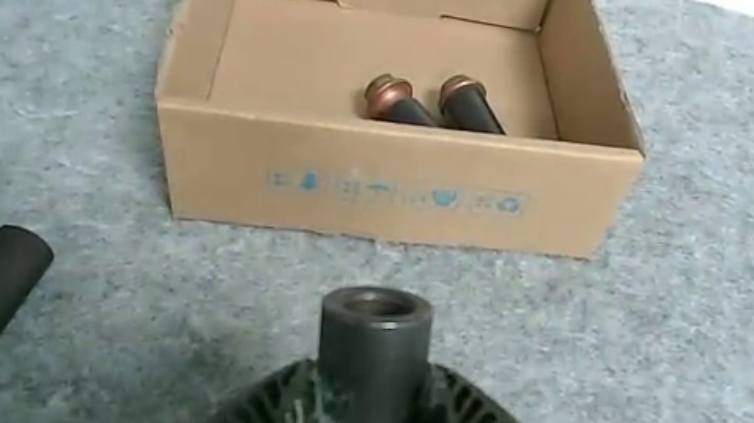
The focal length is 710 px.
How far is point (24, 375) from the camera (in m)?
0.20
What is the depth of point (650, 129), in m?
0.32
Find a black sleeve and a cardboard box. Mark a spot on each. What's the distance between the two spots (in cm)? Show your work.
Black sleeve: pixel (375, 335), depth ≈ 11.7 cm
Cardboard box: pixel (389, 194), depth ≈ 23.1 cm
Difference in the image plane ≈ 3.2 cm
Depth difference = 23.1 - 11.7 = 11.4 cm
Straight-line distance = √(difference in the image plane² + depth difference²) = √(3.2² + 11.4²) = 11.8 cm
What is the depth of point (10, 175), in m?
0.24
